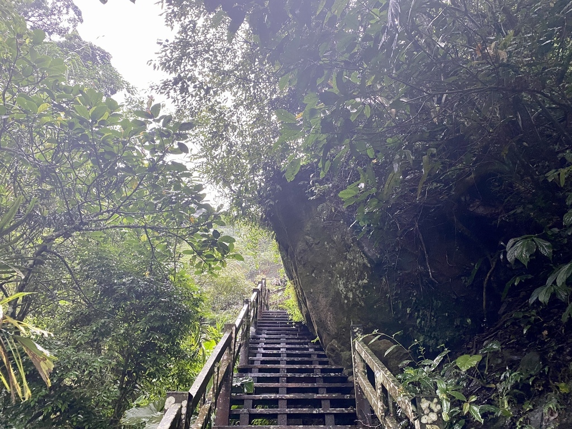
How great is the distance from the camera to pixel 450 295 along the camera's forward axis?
110 inches

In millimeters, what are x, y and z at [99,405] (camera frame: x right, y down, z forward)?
(-2011, 2065, 3117)

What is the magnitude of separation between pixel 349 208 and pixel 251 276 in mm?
16765

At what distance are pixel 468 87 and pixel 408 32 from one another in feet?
1.96

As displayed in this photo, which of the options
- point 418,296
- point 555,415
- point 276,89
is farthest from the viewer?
point 276,89

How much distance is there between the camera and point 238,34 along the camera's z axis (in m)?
4.54

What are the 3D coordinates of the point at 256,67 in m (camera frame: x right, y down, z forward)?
(-0.48, -2.33, 4.59)

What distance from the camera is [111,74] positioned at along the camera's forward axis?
18.4 feet

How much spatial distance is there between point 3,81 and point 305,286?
4.05 metres

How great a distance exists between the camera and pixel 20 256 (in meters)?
2.27

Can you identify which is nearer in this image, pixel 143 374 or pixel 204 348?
pixel 143 374

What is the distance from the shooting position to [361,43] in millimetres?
1732

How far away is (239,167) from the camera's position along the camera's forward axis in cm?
540

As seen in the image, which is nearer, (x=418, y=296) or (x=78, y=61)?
(x=418, y=296)

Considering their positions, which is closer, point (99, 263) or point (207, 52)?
point (99, 263)

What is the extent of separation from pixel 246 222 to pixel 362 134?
446 centimetres

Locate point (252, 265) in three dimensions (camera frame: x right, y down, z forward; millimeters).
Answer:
(-2199, 3345, 19109)

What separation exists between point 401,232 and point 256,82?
3324mm

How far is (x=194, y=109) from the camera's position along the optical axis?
195 inches

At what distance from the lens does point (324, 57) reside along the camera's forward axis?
5.62ft

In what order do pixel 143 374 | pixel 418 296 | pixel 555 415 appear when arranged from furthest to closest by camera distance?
pixel 143 374 > pixel 418 296 > pixel 555 415

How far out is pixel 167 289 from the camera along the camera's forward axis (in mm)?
3936

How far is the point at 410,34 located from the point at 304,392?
3.58 metres
